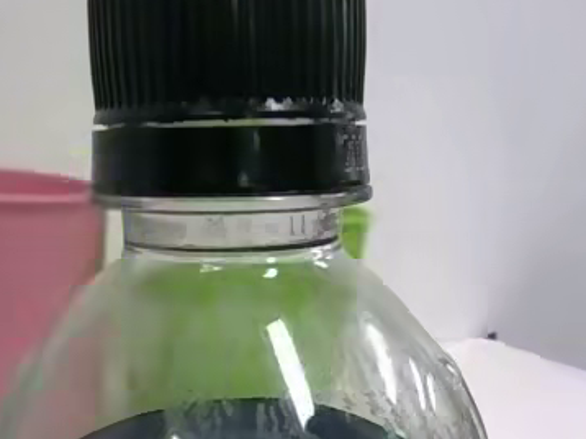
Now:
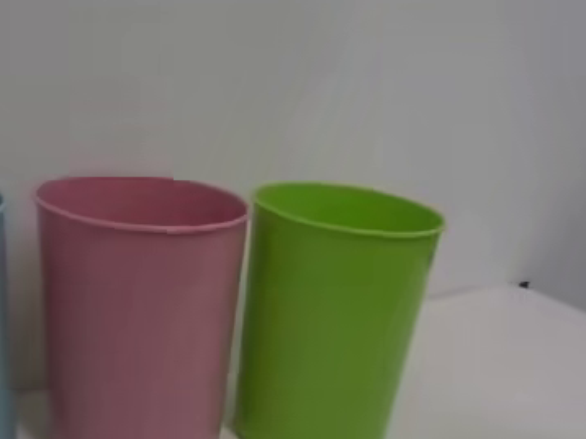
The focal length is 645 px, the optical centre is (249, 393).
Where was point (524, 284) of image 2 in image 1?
[492, 335]
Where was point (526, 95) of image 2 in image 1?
[479, 123]
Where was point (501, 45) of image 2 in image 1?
[448, 64]
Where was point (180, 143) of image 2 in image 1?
[59, 145]
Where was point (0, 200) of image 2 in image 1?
out of view
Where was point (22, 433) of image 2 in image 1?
out of view
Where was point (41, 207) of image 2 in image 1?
out of view
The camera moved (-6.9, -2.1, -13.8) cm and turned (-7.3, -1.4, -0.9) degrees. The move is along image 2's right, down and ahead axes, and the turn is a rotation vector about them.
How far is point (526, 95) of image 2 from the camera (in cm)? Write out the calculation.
Match in image 1: (479, 123)
Lens distortion: small
Corrected for the turn = (479, 123) rotated by (7.3, 1.4, 0.9) degrees = (518, 21)
Parallax in y = 21 - 95 = -74 px
Pixels from centre = 21 - 393 = -372 px
Depth = (focal length * move down - pixels from centre * move ahead) / parallax = (645 * (-2.1) - (-372) * (-13.8)) / (-74) = (-1354.5 - 5133.6) / (-74) = -6488.1 / (-74) = 87.7 cm
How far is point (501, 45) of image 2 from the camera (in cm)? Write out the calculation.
Match in image 1: (448, 64)
Lens distortion: small
Corrected for the turn = (448, 64) rotated by (7.3, 1.4, 0.9) degrees = (488, -47)
Parallax in y = -47 - 45 = -92 px
Pixels from centre = -47 - 393 = -440 px
Depth = (focal length * move down - pixels from centre * move ahead) / parallax = (645 * (-2.1) - (-440) * (-13.8)) / (-92) = (-1354.5 - 6072) / (-92) = -7426.5 / (-92) = 80.7 cm
